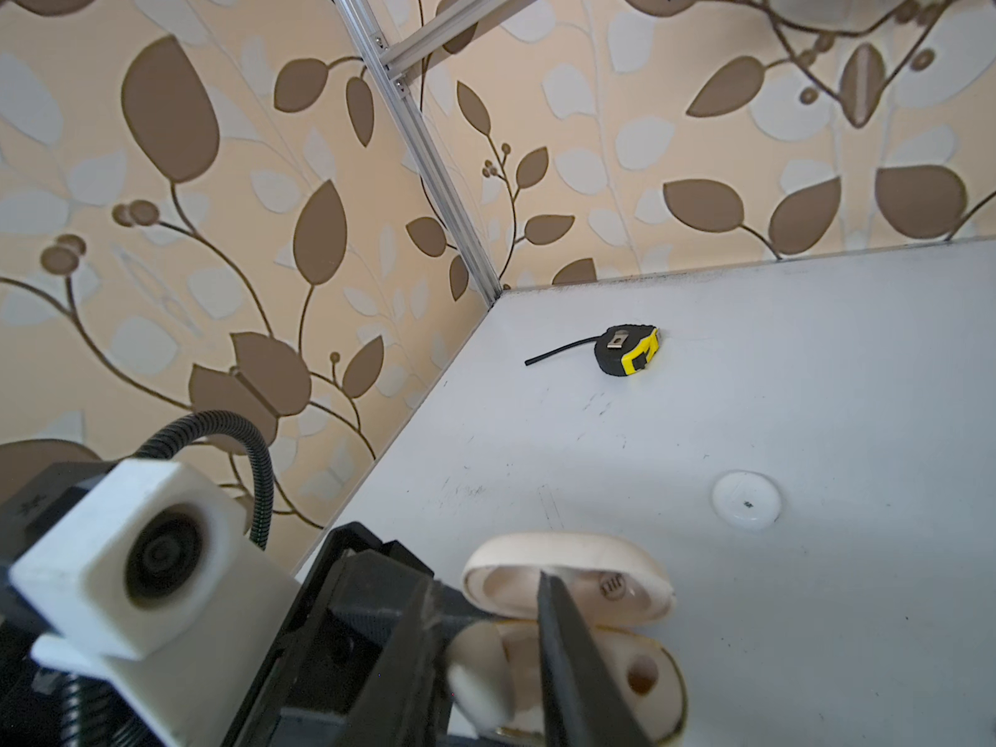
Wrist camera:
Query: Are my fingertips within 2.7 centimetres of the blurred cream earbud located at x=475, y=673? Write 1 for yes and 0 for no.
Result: 1
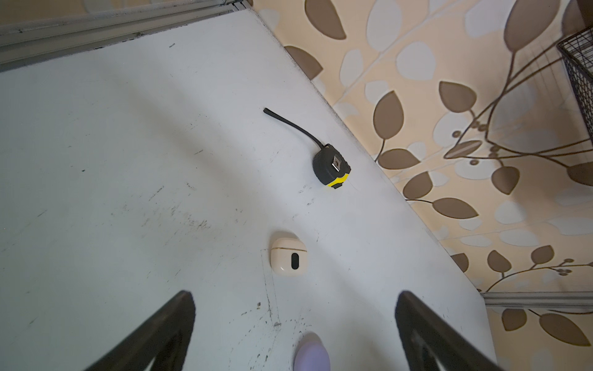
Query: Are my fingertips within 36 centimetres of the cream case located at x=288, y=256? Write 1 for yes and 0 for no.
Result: 1
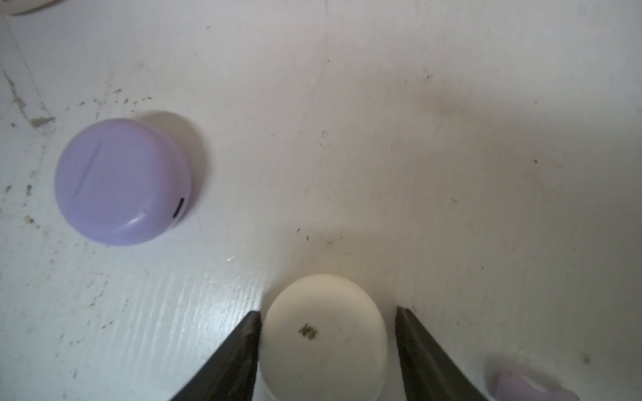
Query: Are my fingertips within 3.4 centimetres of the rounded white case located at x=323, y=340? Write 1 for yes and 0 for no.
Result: 1
